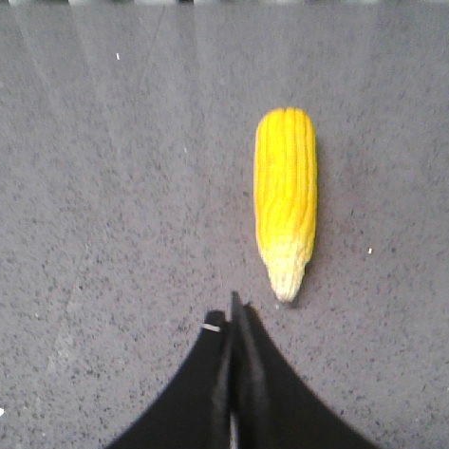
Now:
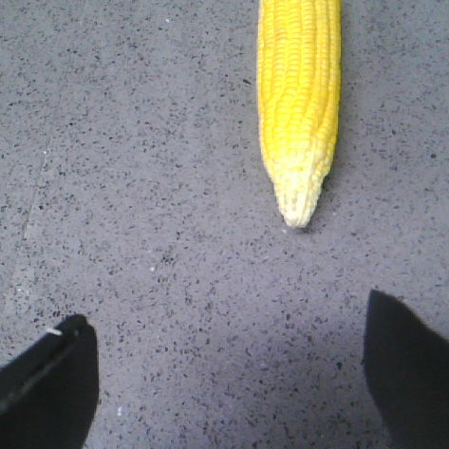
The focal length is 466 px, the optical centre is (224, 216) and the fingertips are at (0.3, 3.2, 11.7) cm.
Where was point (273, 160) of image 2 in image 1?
[266, 249]
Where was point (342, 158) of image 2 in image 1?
[321, 250]
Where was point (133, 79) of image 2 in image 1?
[158, 191]
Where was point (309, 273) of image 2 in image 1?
[298, 340]
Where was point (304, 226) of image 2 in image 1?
[291, 300]
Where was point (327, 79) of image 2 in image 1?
[306, 191]
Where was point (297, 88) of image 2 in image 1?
[284, 197]
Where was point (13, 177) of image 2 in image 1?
[60, 264]
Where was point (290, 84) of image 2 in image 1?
[279, 195]
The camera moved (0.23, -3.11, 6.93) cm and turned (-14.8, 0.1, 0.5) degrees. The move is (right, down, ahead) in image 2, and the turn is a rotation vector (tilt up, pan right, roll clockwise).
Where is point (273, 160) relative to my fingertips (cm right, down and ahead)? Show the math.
Match in image 1: (266, 249)
Lens distortion: small
Without the rotation = (266, 249) rotated by (14.8, -0.1, -0.5) degrees = (266, 127)
Parallax in y = 127 - 160 = -33 px
Pixels from centre = 127 - 216 = -89 px
Depth = (focal length · move down - pixels from centre · move ahead) / parallax = (466 · (-3.11) - (-89) · 6.93) / (-33) = (-1449.26 - (-616.77)) / (-33) = -832.49 / (-33) = 25.2 cm
Right of the camera = (x - centre x) · depth / focal length = (273 - 224) · 25.2 / 466 = 2.6 cm
Down from the camera = (y - centre y) · depth / focal length = (160 - 216) · 25.2 / 466 = -3.0 cm
Offset = (right, down, depth) - fingertips = (2.6, -3.0, 25.2) - (0.3, 3.2, 11.7) = (2.3, -6.2, 13.5) cm
Between the fingers? no
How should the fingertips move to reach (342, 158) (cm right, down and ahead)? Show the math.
Match in image 1: (321, 250)
Lens distortion: small
Without the rotation = (321, 250) rotated by (14.8, -0.1, -0.5) degrees = (321, 128)
Parallax in y = 128 - 158 = -30 px
Pixels from centre = 128 - 216 = -88 px
Depth = (focal length · move down - pixels from centre · move ahead) / parallax = (466 · (-3.11) - (-88) · 6.93) / (-30) = (-1449.26 - (-609.84)) / (-30) = -839.42 / (-30) = 28.0 cm
Right of the camera = (x - centre x) · depth / focal length = (342 - 224) · 28.0 / 466 = 7.1 cm
Down from the camera = (y - centre y) · depth / focal length = (158 - 216) · 28.0 / 466 = -3.5 cm
Offset = (right, down, depth) - fingertips = (7.1, -3.5, 28.0) - (0.3, 3.2, 11.7) = (6.8, -6.7, 16.3) cm
Between the fingers? no
